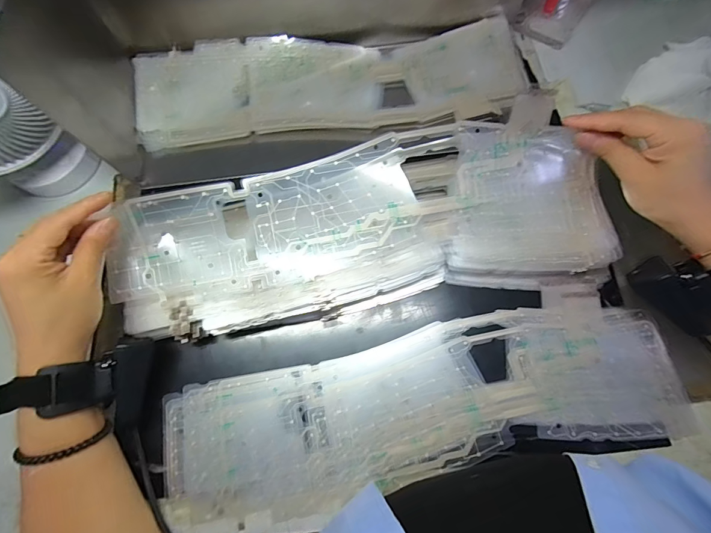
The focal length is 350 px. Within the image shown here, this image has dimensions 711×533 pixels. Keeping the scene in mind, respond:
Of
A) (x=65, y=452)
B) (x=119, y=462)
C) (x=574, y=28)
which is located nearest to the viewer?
(x=65, y=452)

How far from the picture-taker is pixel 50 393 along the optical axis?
0.254 meters

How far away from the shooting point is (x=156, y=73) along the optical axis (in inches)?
16.52

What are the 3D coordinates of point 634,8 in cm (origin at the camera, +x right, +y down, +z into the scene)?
(35.4, -32.8, 44.7)

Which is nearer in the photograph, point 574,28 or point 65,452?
point 65,452

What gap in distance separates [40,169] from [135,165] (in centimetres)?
11.0

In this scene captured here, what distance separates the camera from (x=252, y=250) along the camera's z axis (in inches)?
12.73

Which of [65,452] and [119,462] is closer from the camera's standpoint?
[65,452]

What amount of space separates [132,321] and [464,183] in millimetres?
331

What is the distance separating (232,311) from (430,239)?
19.7cm

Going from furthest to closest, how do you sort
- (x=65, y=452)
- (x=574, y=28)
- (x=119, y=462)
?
(x=574, y=28) → (x=119, y=462) → (x=65, y=452)

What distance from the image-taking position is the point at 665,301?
0.986ft

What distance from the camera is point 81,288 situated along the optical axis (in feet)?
0.890

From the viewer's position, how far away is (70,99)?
1.049 feet

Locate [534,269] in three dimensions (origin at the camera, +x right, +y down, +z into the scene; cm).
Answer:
(16.6, 0.3, 32.7)

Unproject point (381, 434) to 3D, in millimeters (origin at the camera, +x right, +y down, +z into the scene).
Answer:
(24, 150, 314)

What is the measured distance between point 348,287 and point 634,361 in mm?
271

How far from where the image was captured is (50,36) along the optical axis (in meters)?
0.303

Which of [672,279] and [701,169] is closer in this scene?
[701,169]

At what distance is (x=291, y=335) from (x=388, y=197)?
163 mm

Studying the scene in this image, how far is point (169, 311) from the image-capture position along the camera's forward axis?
1.057ft

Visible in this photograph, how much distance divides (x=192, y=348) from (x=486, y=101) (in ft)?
1.352

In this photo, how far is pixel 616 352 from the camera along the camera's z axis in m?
0.325
